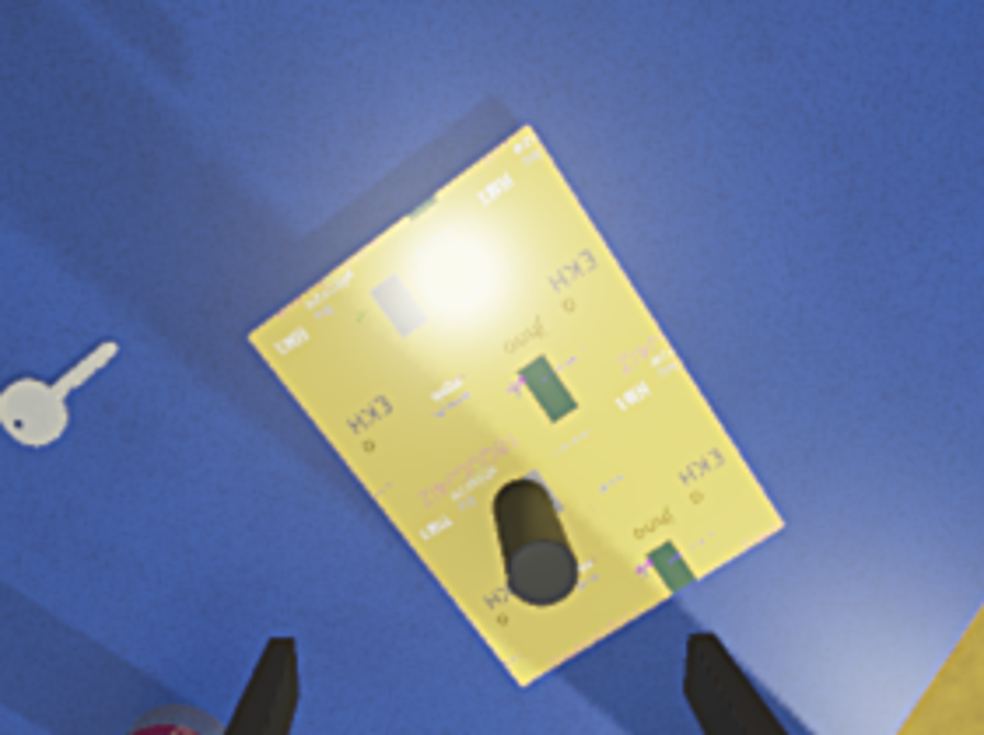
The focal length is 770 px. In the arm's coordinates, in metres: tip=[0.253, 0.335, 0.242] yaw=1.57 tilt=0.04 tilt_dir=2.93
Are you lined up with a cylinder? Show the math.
Cylinder: pixel (534, 544)
Going straight down, the gripper lands at: (464, 467)
Offset right in the image ≈ 0.019 m
Offset up in the image ≈ -0.006 m
Image right, in the arm's axes = (cos(yaw), sin(yaw)) = (cos(1.57), sin(1.57)) = (0.001, 1.000)
Image up, in the arm's axes = (-sin(yaw), cos(yaw)) = (-1.000, 0.001)
Move = offset right × image right + offset up × image up = 0.019 × (0.001, 1.000) + (-0.006) × (-1.000, 0.001) = (0.006, 0.019) m
Target = tip + move = (0.253, 0.335) + (0.006, 0.019) = (0.259, 0.354) m
Distance to move = √(0.006² + 0.019²) = 0.01992 m
Lined up (within 0.02 m)? 0.01992 < 0.02, so yes
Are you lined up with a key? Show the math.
Key: pixel (47, 400)
Going straight down, the gripper lands at: (464, 467)
Offset right in the image ≈ -0.168 m
Offset up in the image ≈ 0.028 m
Image right, in the arm's axes = (cos(yaw), sin(yaw)) = (cos(1.57), sin(1.57)) = (0.001, 1.000)
Image up, in the arm's axes = (-sin(yaw), cos(yaw)) = (-1.000, 0.001)
Move = offset right × image right + offset up × image up = -0.168 × (0.001, 1.000) + 0.028 × (-1.000, 0.001) = (-0.028, -0.168) m
Target = tip + move = (0.253, 0.335) + (-0.028, -0.168) = (0.225, 0.167) m
Distance to move = √((-0.028)² + (-0.168)²) = 0.170 m
Lined up (within 0.02 m)? 0.170 ≥ 0.02, so no
